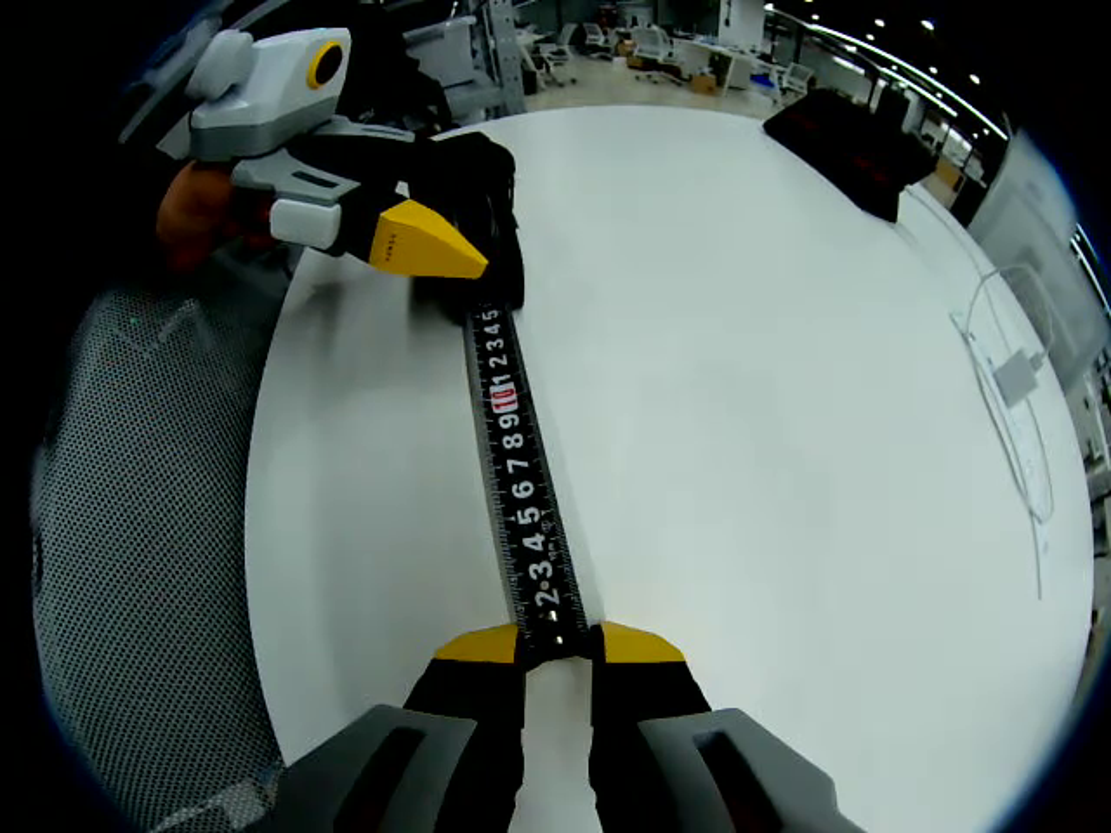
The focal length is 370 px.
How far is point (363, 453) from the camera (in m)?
0.158
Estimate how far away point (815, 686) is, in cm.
10.2
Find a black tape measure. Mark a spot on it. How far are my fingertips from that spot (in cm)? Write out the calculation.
Where the fingertips would meet: pixel (568, 610), depth ~ 12.5 cm
Black tape measure: pixel (539, 571), depth ~ 11.1 cm
Forward = object depth - fingertip depth = 11.1 - 12.5 = -1.4 cm
Right of the fingertips ~ -1.0 cm
Down from the fingertips ~ -2.1 cm
Distance = sqrt(forward**2 + right**2 + down**2) = sqrt((-1.4)**2 + (-1.0)**2 + (-2.1)**2) = 2.7 cm
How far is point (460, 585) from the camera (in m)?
0.133
